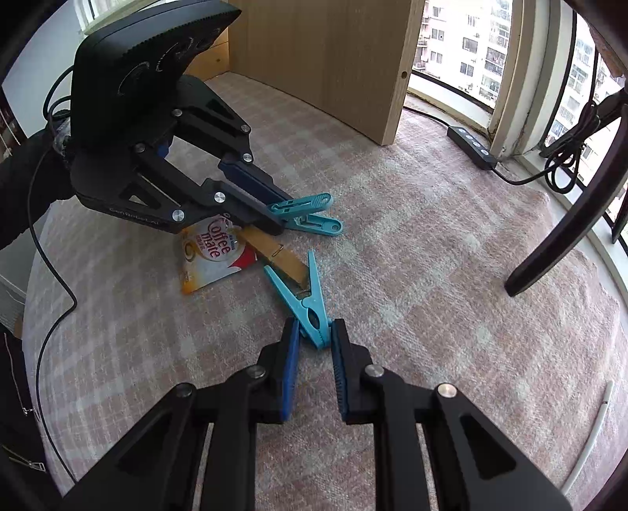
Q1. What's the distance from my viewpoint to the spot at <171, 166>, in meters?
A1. 0.113 meters, roughly.

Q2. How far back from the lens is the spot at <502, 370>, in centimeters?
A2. It's roughly 10.0 centimeters from the lens.

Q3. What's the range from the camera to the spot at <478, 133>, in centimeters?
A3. Roughly 20.1 centimeters from the viewpoint.

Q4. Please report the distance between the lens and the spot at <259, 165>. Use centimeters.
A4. 21.0 centimeters.

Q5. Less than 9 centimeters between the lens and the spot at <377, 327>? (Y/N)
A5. N

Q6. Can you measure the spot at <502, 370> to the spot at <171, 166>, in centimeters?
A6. Straight line: 22.7 centimeters.

